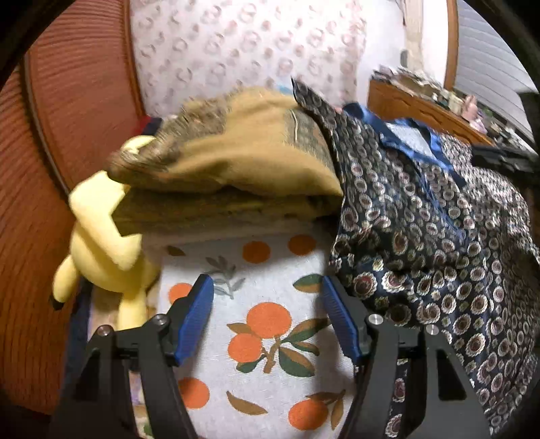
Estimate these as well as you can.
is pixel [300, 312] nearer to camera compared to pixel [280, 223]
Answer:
yes
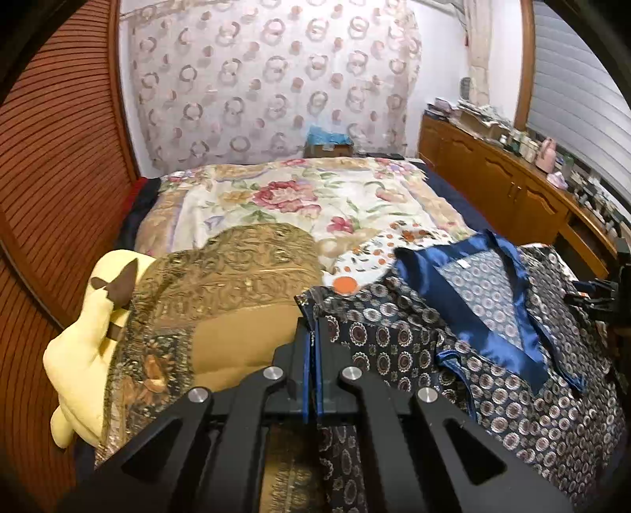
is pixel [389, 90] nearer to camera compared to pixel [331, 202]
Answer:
no
